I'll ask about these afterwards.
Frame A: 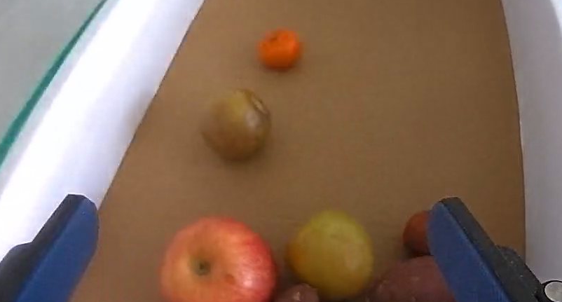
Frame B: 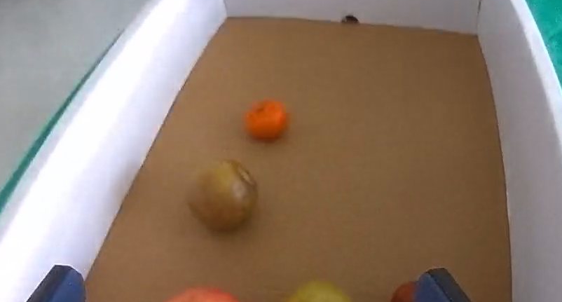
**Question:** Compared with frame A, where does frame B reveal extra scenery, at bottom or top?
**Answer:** top

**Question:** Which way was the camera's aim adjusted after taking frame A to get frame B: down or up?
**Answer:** up

